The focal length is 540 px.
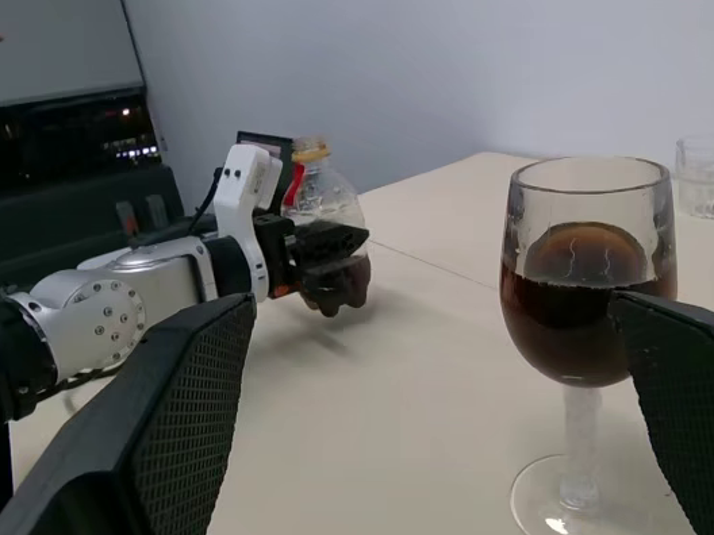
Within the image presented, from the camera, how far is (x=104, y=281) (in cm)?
33.2

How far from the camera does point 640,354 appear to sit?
0.091 m

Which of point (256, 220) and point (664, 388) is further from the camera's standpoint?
point (256, 220)

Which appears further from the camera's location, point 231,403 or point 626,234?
point 626,234

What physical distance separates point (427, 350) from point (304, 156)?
0.185 meters

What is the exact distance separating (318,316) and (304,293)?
55 mm

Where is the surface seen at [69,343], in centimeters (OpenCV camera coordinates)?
(-16.7, 4.4, 31.7)

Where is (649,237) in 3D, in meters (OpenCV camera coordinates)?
(0.107, -0.011, 0.191)

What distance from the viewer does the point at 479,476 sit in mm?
305

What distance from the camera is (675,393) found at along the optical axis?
0.265 feet

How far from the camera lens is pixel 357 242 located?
45.3cm

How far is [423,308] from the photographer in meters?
0.483

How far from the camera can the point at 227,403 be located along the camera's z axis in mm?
87

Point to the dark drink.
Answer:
[583, 319]

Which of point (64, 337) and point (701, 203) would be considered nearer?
point (64, 337)

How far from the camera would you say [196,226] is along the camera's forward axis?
41.9 cm

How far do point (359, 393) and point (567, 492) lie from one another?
6.24 inches

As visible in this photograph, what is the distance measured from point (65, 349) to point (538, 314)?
10.43 inches
